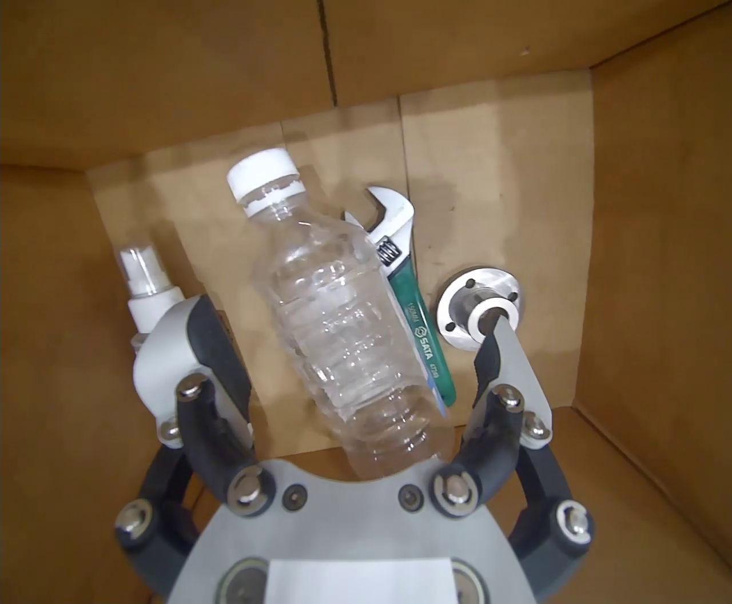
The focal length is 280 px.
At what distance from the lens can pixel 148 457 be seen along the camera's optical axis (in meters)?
0.16

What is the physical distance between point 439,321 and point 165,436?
149 millimetres

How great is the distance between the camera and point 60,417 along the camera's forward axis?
11.4 cm

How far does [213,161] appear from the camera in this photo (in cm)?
14.7

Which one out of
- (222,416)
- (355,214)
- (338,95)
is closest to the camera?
(222,416)

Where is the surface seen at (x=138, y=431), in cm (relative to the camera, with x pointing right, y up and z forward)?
(-12.8, -7.5, 15.4)

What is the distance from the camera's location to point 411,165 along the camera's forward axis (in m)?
0.15

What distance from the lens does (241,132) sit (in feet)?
0.47

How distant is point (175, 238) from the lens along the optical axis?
159mm

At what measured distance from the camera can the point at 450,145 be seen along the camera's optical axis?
0.15 meters

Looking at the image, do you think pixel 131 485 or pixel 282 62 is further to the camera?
pixel 131 485

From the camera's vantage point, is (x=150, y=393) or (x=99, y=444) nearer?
(x=150, y=393)

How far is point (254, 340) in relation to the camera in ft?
0.62

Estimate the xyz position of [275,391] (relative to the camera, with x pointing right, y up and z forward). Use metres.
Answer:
(-0.059, -0.065, 0.203)

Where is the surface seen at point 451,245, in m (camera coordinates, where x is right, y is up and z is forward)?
(0.060, 0.037, 0.168)

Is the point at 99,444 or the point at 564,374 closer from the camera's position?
the point at 99,444

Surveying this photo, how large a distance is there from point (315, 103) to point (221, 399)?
0.454ft

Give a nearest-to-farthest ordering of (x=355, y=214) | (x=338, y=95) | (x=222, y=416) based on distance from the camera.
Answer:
(x=222, y=416) → (x=338, y=95) → (x=355, y=214)

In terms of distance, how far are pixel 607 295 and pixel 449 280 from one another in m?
0.10

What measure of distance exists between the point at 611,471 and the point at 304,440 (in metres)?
0.21

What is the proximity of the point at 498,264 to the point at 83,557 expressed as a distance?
0.869 ft

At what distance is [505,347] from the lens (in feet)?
0.33

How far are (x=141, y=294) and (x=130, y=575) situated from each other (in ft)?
0.48
